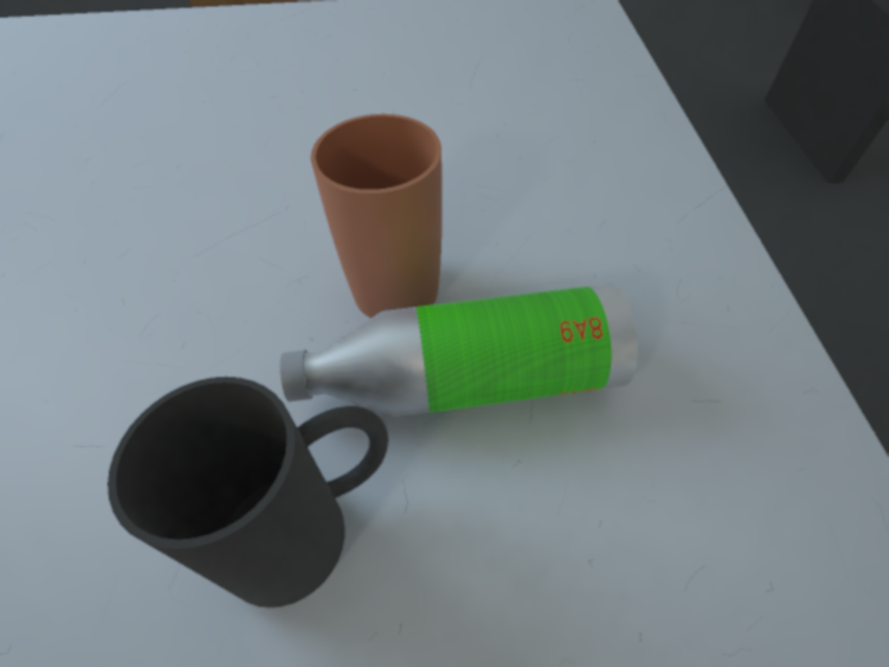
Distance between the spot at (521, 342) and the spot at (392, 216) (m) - 0.100 meters
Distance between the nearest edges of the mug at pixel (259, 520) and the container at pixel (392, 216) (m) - 0.106 meters
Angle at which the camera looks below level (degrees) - 54 deg
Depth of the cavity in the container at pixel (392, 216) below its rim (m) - 0.117 meters
